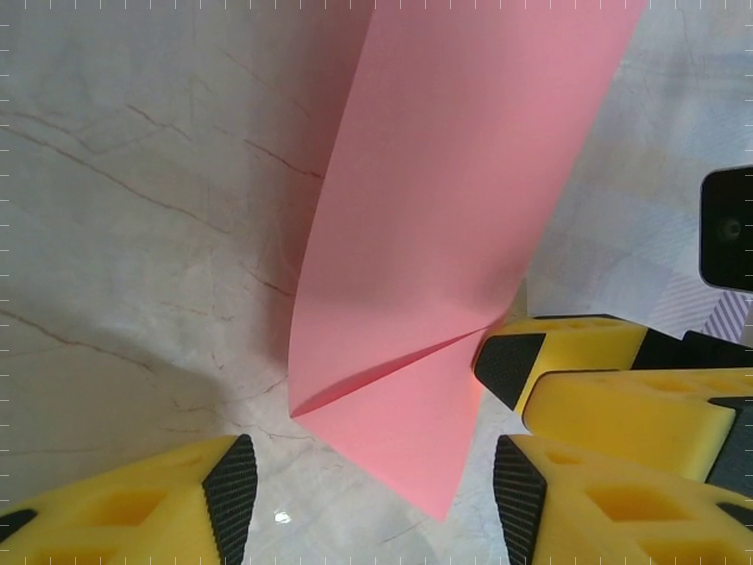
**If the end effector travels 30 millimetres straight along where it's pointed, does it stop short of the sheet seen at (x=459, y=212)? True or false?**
true

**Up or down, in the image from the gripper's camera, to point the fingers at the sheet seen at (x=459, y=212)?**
up

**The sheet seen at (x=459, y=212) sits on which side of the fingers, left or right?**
right

